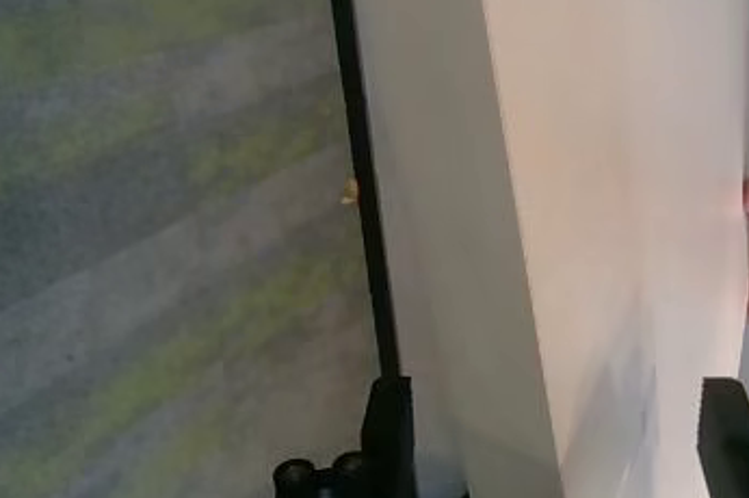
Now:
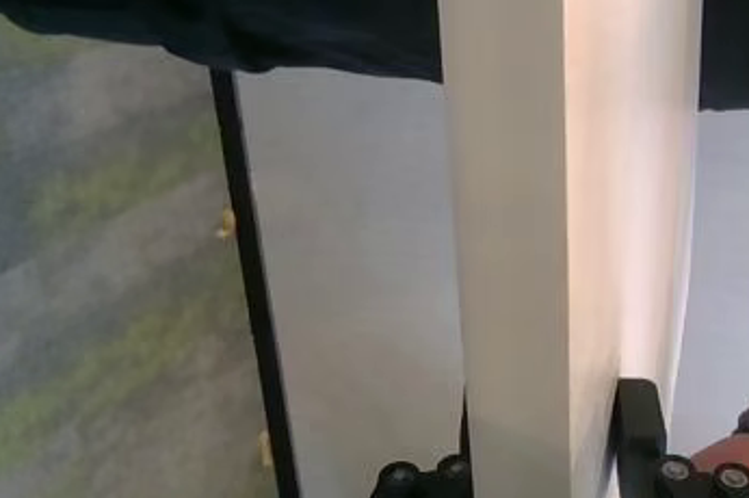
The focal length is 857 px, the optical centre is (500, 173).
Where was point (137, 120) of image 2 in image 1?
[276, 95]
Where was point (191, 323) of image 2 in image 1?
[318, 281]
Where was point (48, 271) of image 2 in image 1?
[204, 227]
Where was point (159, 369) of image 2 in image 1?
[291, 319]
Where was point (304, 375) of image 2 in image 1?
[416, 334]
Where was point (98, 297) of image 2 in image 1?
[243, 252]
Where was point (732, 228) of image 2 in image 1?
out of view
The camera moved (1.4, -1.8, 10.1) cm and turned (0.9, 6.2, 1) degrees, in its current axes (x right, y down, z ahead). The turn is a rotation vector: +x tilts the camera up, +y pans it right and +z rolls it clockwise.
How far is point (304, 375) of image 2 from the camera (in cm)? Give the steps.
Match in image 1: (416, 334)
Lens distortion: small
With the camera's turn undone = (416, 334) rotated by (-0.9, -6.2, -1) degrees = (324, 353)
Disparity in y = 353 - 375 = -22 px
Pixels from centre = 353 - 173 = 180 px
Depth = (focal length * move down - pixels from centre * move ahead) / disparity = (857 * (-1.8) - 180 * 10.1) / (-22) = (-1542.6 - 1818) / (-22) = -3360.6 / (-22) = 152.8 cm
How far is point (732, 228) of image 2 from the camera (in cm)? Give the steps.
Match in image 1: out of view, so can't triangulate
Depth by eye ~ 122.8 cm
